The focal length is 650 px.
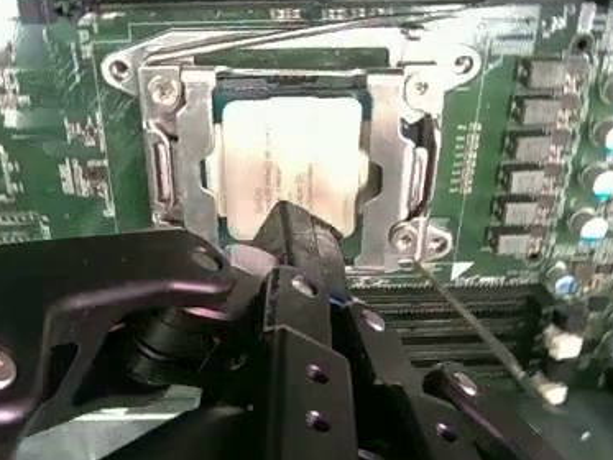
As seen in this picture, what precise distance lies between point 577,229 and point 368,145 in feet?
0.24

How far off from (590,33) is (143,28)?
0.399 ft

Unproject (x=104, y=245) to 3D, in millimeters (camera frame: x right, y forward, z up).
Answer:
(-33, 102, -3)

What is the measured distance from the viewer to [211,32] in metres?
0.18

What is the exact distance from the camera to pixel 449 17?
0.18 meters

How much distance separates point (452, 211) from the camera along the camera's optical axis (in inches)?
8.22

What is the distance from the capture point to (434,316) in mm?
225

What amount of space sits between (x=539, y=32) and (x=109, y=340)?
144mm

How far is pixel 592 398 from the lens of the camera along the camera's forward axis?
0.24 metres

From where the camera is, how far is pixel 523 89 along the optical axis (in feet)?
0.63

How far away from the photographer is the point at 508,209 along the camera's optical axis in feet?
0.66

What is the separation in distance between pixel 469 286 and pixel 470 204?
0.099 feet

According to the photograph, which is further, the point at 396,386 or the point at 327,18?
the point at 327,18

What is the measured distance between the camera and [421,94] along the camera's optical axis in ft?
0.61

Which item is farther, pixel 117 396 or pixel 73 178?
pixel 73 178

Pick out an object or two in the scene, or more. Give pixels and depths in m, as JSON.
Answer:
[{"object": "cpu", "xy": [283, 168], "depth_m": 0.189}, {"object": "socket", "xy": [168, 156], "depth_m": 0.188}]

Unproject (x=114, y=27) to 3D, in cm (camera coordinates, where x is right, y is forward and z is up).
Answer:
(-5.2, 17.5, 5.5)
